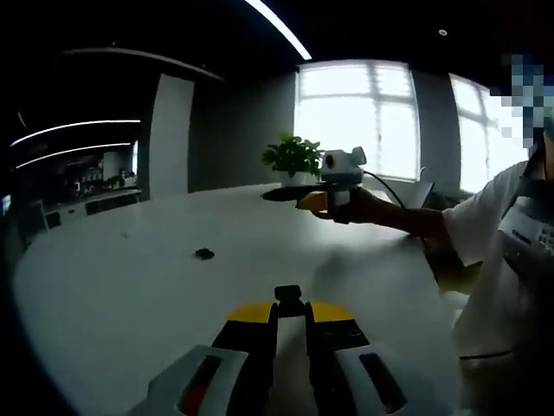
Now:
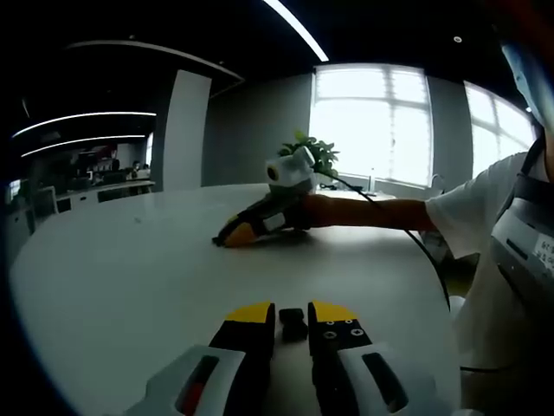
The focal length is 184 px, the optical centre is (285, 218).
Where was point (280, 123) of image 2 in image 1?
[264, 124]
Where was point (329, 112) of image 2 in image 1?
[314, 110]
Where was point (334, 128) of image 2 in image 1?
[320, 127]
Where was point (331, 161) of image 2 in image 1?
[317, 160]
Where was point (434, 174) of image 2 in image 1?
[422, 167]
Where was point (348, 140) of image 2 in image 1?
[334, 137]
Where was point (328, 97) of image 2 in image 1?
[312, 95]
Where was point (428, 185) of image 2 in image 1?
[417, 178]
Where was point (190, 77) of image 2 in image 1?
[172, 81]
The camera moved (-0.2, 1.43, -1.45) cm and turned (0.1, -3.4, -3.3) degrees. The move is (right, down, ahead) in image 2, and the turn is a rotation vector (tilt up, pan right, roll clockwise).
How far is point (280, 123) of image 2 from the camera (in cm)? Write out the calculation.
Match in image 1: (264, 124)
Lens distortion: too large to triangulate
Depth ≈ 257.2 cm
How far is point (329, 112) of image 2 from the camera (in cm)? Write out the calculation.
Match in image 1: (314, 110)
Lens distortion: too large to triangulate
Depth ≈ 228.9 cm
